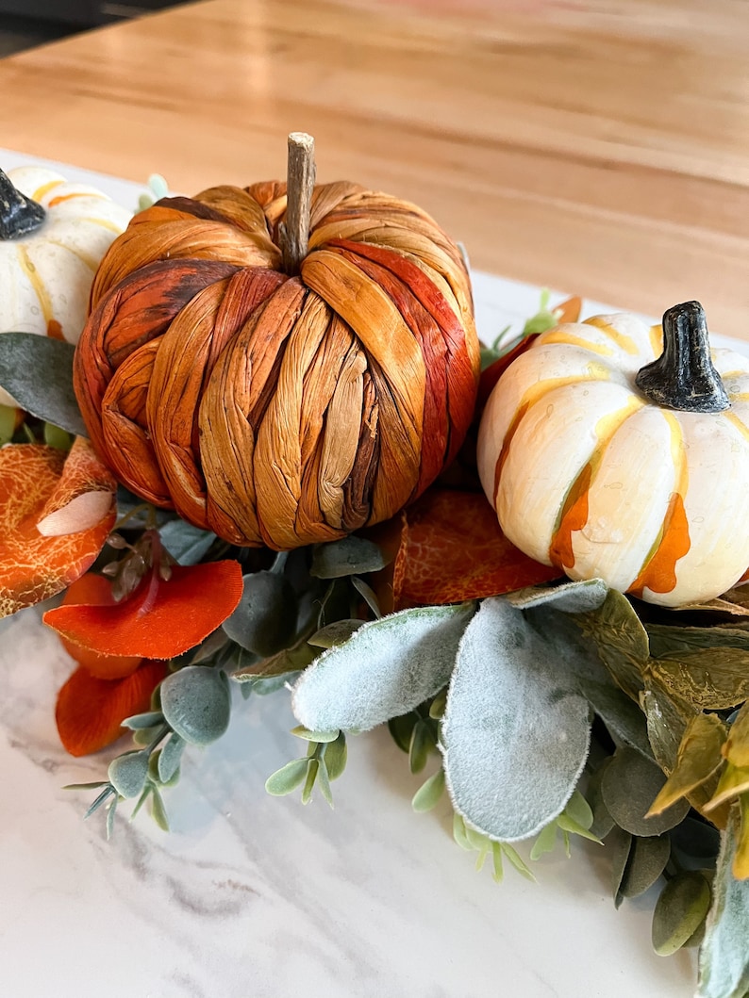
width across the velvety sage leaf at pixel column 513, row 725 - 1.6 inches.
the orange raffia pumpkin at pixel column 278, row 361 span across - 4.7 inches.
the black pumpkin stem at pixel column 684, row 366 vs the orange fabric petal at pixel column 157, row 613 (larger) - The orange fabric petal.
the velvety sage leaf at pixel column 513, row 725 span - 2.6 inches.
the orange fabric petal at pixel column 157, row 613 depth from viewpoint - 15.2 inches.
